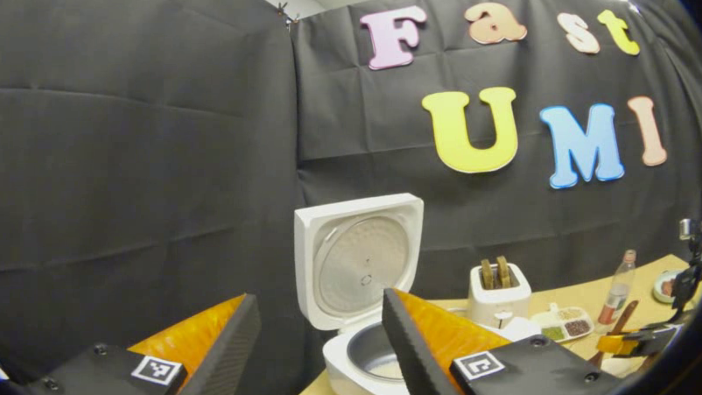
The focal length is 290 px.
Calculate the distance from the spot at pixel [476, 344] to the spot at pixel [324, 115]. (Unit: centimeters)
112.4 cm.
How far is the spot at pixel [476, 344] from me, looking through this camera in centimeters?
9.3 cm.
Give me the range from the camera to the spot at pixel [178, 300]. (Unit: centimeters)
60.2 cm.
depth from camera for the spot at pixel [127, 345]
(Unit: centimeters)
42.9 cm.
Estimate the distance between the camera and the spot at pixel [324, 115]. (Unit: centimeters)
110.7 cm.
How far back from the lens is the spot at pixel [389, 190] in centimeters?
99.8 cm.
